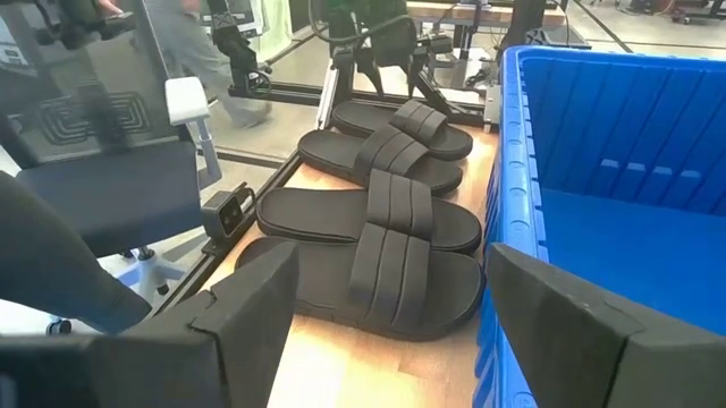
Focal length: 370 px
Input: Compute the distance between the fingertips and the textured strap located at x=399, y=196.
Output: Looks like 34.0 centimetres.
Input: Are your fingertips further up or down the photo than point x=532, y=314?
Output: The fingertips are further up in the photo.
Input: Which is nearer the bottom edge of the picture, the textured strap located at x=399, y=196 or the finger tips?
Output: The finger tips are nearer the bottom of the picture than the textured strap located at x=399, y=196.
